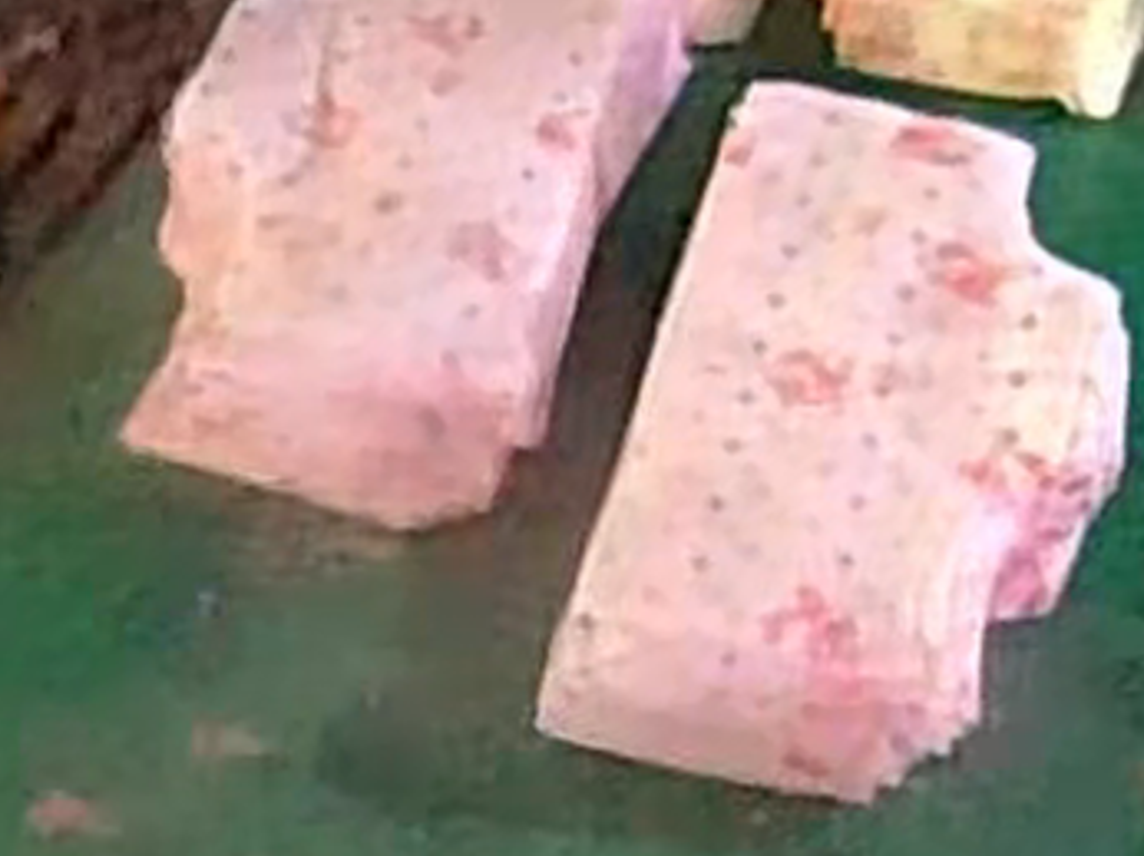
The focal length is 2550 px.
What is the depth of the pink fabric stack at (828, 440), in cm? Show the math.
Endpoints: (974, 121), (755, 786)
Physical span ≈ 26.3 cm
Span in the image = √((974 − 755)² + (786 − 121)²) = 700 px
Depth = focal length × physical span ÷ span in the image = 2550 × 26.3 ÷ 700 = 95.8 cm
